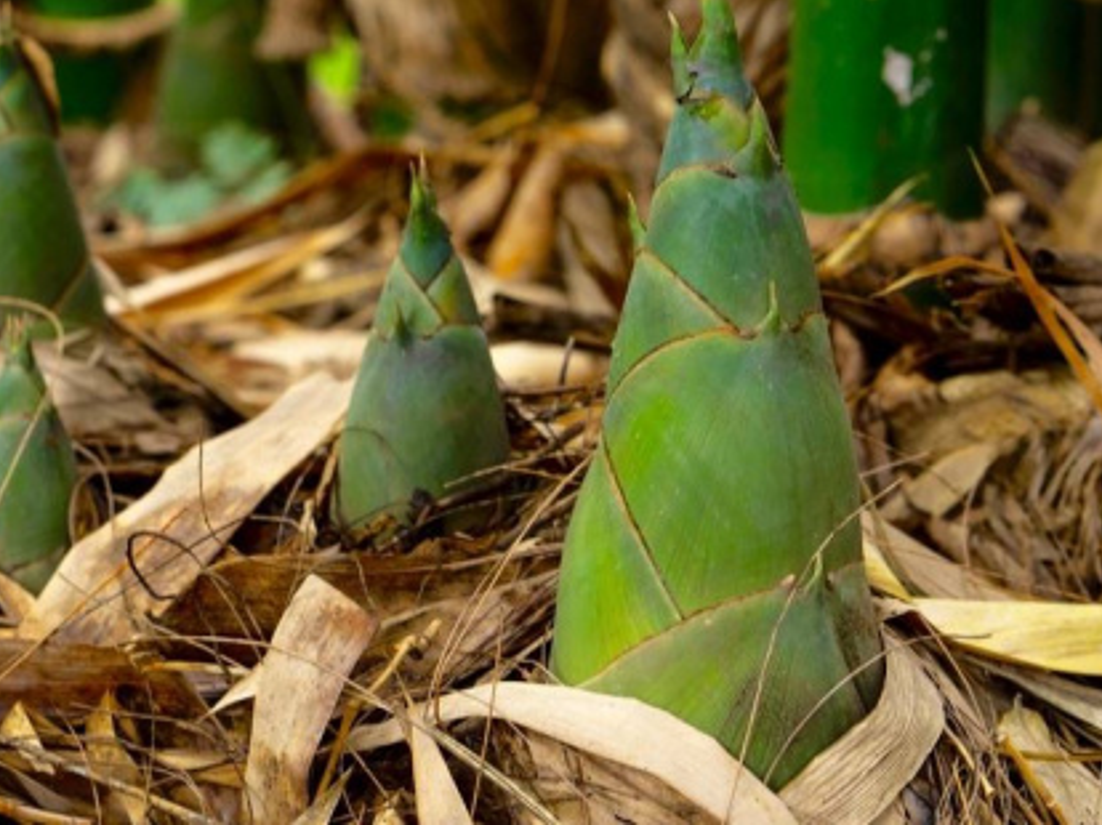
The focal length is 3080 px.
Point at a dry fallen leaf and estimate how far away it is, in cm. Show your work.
Pixel: (182, 520)
Endpoints: (22, 637), (350, 384)
Apparent span = sqrt((350 - 22)^2 + (637 - 384)^2) = 414 px
Real span ≈ 13.7 cm
Depth = focal length * real span / apparent span = 3080 * 13.7 / 414 = 101.9 cm
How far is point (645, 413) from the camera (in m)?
0.87
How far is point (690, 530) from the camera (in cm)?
86.1
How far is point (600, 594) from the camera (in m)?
0.88
